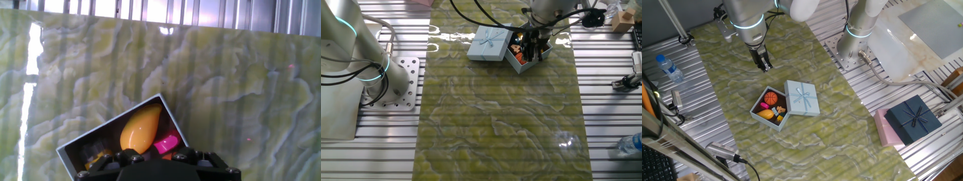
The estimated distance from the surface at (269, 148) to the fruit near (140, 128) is 19.9 centimeters.
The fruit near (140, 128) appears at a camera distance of 31.3 centimeters.
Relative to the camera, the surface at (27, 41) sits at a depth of 34.9 centimeters.
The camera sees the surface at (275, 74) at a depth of 34.4 centimeters.
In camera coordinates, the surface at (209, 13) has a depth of 34.6 centimeters.
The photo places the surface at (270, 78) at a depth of 34.4 centimeters.
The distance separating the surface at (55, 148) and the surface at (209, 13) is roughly 31.2 centimeters.
